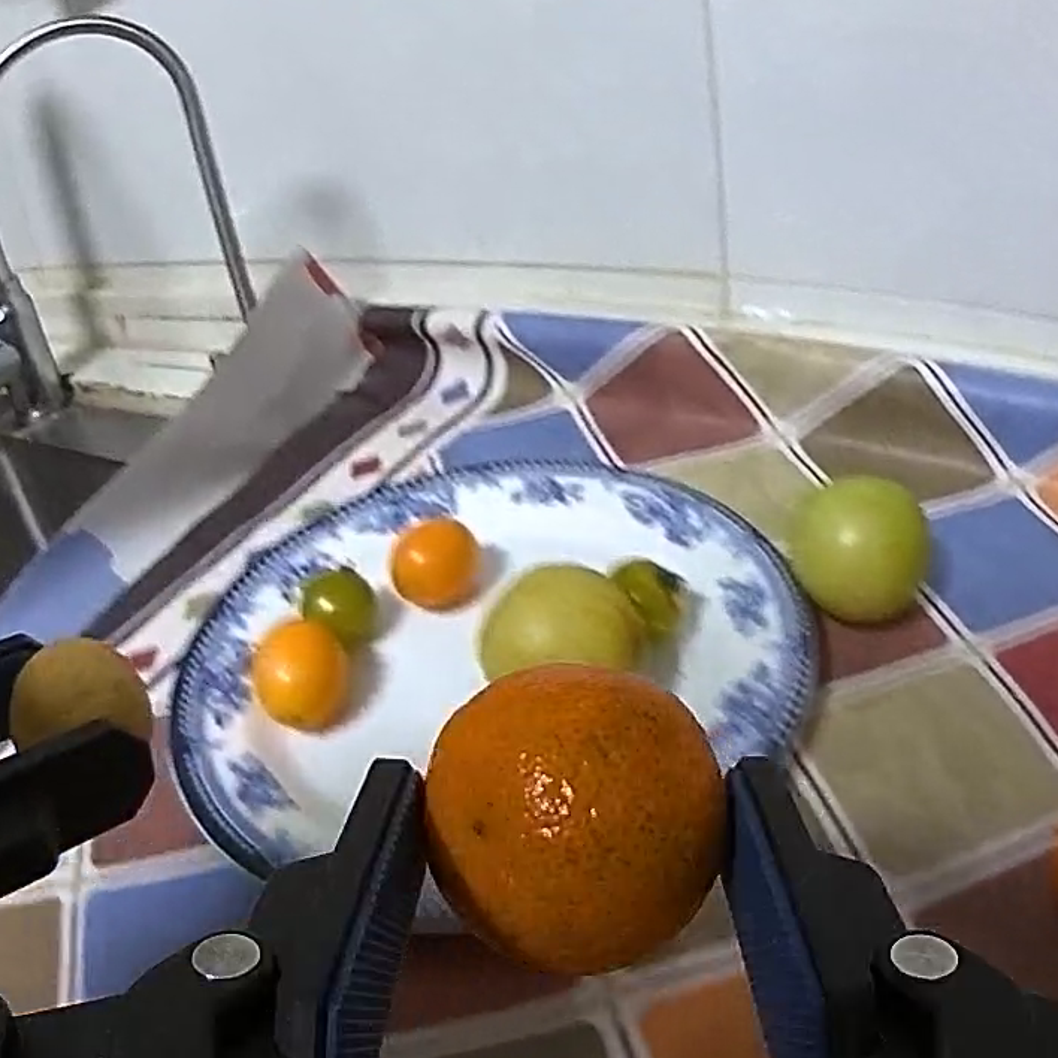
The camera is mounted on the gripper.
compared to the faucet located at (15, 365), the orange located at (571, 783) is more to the right in this shot.
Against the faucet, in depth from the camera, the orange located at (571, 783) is closer.
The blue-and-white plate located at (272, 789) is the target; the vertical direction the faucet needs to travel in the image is down.
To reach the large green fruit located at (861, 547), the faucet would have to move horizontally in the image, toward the right.
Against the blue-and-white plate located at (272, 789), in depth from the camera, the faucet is farther.
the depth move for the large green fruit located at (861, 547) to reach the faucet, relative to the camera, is farther
